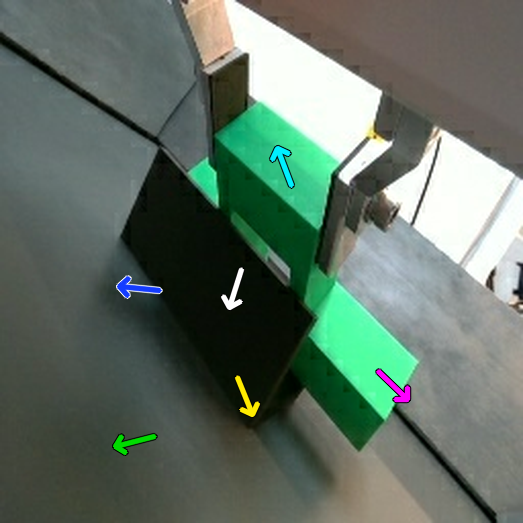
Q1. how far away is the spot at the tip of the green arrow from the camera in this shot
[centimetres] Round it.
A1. Approx. 9 centimetres.

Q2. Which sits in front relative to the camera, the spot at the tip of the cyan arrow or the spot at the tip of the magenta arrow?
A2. The spot at the tip of the cyan arrow.

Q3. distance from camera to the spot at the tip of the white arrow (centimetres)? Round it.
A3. Approx. 16 centimetres.

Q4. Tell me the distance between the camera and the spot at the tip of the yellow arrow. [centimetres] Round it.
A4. Approx. 15 centimetres.

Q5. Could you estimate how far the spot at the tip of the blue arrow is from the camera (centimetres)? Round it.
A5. Approx. 16 centimetres.

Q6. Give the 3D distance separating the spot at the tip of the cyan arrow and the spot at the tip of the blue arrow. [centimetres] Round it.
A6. Approx. 9 centimetres.

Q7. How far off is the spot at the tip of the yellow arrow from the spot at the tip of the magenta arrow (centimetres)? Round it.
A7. Approx. 25 centimetres.

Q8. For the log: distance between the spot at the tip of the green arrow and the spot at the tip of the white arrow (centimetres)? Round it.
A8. Approx. 7 centimetres.

